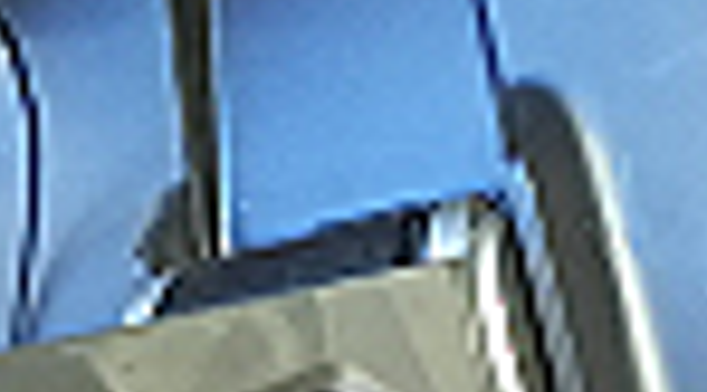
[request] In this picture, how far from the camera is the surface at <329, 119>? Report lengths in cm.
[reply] ~49.8 centimetres
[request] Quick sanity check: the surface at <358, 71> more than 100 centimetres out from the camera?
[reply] no
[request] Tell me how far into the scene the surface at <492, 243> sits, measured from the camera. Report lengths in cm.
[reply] ~34.9 centimetres
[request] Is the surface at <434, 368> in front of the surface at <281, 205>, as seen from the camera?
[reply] yes
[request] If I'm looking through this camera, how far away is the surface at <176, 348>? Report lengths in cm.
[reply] ~18.8 centimetres
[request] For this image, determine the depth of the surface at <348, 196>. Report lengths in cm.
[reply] ~48.0 centimetres
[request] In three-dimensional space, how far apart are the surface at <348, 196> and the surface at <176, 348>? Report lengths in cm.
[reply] ~29.6 centimetres
